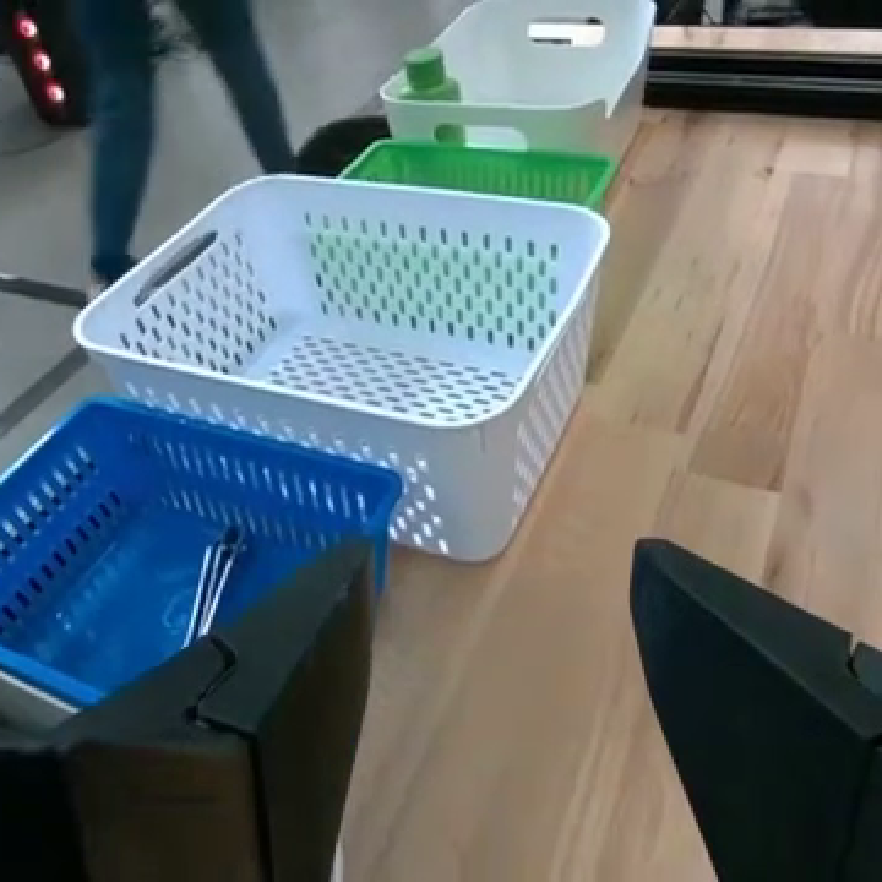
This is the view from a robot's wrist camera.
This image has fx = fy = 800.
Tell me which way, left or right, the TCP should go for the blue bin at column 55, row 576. left
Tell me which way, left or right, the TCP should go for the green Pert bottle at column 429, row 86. left
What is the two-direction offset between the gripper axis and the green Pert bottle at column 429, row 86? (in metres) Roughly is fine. left by 0.02m / up by 0.10m
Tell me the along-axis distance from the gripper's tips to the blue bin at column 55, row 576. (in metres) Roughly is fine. roughly 0.19m
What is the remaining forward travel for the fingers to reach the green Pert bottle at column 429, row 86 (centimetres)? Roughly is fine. roughly 42cm
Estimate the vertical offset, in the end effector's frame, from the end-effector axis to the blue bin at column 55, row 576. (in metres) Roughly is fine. down by 0.10m
